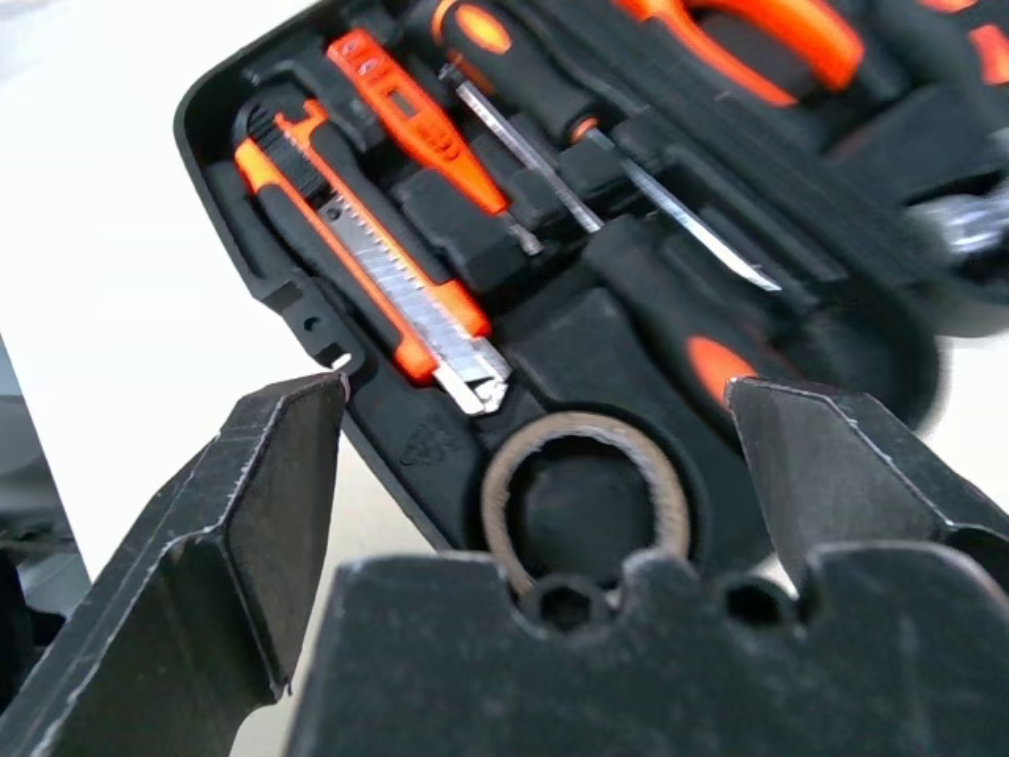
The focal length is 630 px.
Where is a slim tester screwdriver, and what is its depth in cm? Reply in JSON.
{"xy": [393, 96], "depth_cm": 22.5}
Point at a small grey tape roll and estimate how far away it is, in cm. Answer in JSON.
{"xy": [587, 500], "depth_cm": 16.5}
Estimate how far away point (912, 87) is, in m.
0.203
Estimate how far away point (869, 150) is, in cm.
19.3
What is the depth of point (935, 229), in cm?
18.2
